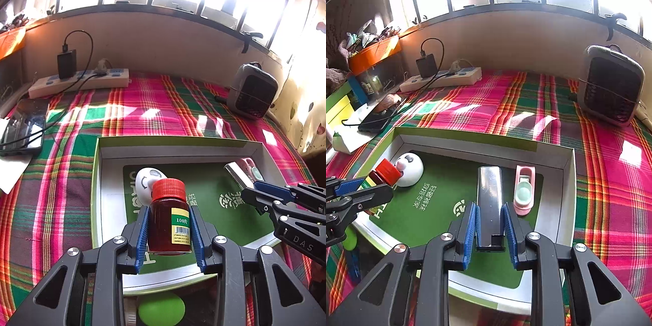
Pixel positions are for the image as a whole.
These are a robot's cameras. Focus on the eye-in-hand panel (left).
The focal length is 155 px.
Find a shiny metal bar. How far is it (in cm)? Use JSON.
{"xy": [237, 174], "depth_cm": 18.3}
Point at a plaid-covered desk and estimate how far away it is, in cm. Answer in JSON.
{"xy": [42, 201], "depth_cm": 12.7}
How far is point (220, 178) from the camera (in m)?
0.197
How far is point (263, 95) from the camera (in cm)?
28.6
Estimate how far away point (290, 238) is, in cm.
8.4
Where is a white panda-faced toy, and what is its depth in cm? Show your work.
Location: (144, 185)
Edge pixels: (137, 198), (156, 169)
Size in the image = √((156 − 137)² + (198 − 169)²) = 35 px
Physical size ≈ 3.4 cm
Depth = focal length × physical size / size in the image = 155 × 3.4 / 35 = 15.1 cm
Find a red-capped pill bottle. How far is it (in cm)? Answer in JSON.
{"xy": [170, 218], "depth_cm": 9.7}
